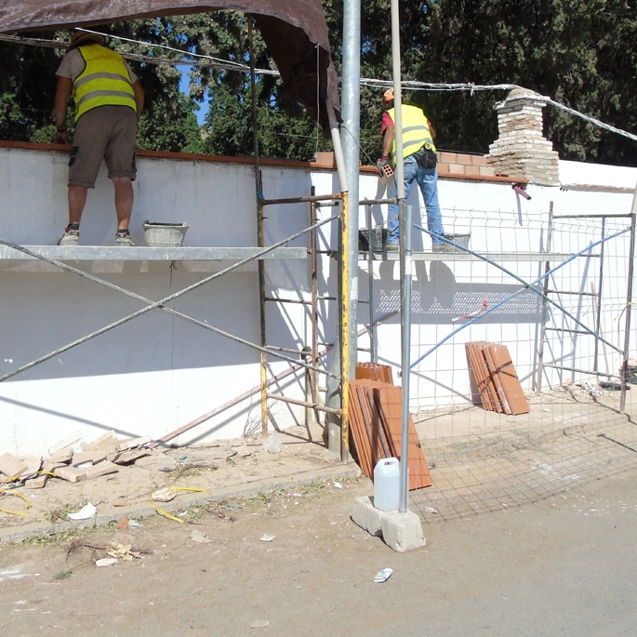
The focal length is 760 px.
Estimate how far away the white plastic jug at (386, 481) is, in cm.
457.0
